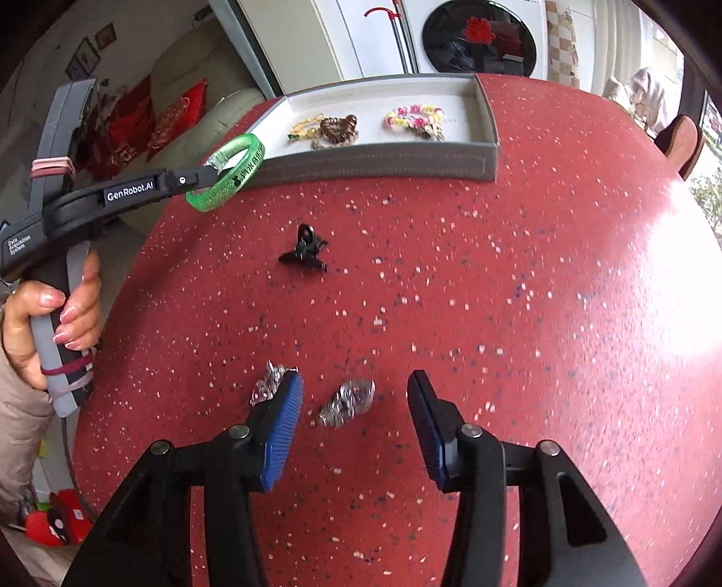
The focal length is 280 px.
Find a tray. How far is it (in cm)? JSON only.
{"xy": [382, 151], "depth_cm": 19.7}
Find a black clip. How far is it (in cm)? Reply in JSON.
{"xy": [309, 245], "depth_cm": 18.5}
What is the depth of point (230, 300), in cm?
20.6
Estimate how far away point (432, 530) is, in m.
0.103
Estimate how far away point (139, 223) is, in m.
1.110
